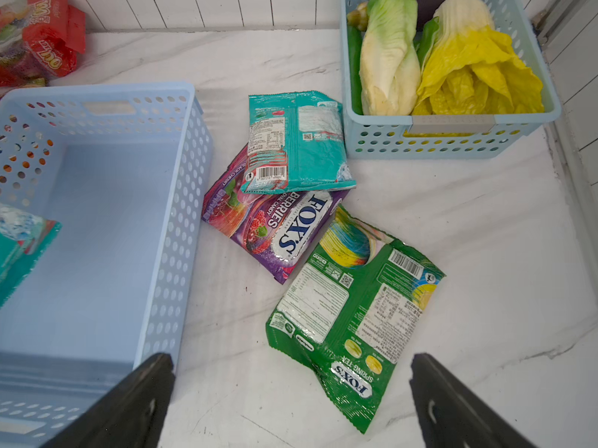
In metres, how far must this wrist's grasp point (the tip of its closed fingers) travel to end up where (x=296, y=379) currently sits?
0.20

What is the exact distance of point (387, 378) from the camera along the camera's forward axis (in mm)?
248

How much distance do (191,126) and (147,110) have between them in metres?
0.08

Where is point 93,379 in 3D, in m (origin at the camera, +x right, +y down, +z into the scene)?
(-0.221, 0.156, 0.261)

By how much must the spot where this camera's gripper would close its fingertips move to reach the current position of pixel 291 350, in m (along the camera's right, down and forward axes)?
(-0.006, 0.069, 0.159)

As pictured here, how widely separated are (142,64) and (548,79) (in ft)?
1.85

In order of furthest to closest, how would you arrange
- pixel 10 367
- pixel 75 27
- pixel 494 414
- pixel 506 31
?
pixel 75 27
pixel 506 31
pixel 10 367
pixel 494 414

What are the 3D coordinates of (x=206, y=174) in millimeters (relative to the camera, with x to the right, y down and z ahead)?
(-125, -62, 333)

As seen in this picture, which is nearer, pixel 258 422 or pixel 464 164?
pixel 258 422

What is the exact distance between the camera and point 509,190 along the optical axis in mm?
324

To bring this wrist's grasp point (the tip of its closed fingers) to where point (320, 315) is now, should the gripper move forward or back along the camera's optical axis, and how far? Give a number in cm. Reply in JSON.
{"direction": "forward", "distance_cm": 16.8}

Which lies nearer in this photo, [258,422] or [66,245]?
[258,422]

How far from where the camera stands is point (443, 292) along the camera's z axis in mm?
287

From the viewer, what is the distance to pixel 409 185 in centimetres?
33.0

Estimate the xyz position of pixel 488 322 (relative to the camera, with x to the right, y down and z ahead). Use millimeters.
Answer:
(202, 99, 275)

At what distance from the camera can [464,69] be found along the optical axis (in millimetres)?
289

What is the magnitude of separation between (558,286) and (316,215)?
0.28 m

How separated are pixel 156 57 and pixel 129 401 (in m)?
0.52

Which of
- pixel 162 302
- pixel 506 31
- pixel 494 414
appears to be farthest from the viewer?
pixel 506 31

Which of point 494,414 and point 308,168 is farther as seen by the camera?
point 308,168

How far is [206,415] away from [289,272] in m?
0.16

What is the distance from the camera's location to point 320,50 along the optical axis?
0.41 metres

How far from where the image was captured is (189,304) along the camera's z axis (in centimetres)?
29.0

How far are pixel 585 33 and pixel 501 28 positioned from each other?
0.17m

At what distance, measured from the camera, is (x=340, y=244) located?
28.8 centimetres

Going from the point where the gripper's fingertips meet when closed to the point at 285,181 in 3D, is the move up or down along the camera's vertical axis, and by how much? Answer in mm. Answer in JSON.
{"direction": "up", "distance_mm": 96}

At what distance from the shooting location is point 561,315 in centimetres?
27.6
